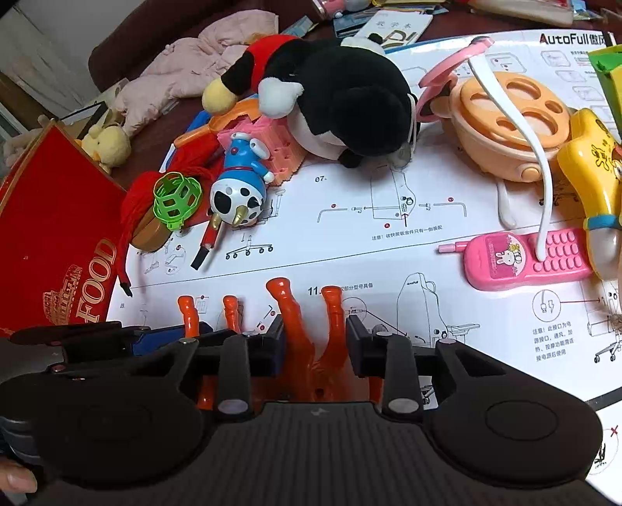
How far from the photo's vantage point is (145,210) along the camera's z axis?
321mm

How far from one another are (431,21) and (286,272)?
1.809 ft

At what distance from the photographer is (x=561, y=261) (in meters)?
0.13

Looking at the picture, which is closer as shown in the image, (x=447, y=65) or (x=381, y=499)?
(x=381, y=499)

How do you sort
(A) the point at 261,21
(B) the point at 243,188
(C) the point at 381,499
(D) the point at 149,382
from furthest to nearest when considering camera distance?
(A) the point at 261,21, (B) the point at 243,188, (D) the point at 149,382, (C) the point at 381,499

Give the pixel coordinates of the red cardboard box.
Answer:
[58, 241]

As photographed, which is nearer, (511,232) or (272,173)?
(511,232)

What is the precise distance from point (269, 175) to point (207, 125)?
0.17 meters

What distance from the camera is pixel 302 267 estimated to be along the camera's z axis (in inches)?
8.88

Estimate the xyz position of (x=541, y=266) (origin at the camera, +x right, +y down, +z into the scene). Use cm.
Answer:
(13.5, 0.8, 13.9)

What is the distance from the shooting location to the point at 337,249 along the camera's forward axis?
0.22m

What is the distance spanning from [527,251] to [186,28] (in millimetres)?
1186

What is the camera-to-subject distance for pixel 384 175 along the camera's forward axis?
23.7cm

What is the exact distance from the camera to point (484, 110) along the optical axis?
0.529 feet

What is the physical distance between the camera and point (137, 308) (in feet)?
0.95

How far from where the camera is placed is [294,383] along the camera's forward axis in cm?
13.0

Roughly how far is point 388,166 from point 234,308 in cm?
17.0

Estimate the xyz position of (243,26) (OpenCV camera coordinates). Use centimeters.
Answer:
(-22.8, -67.7, 65.8)
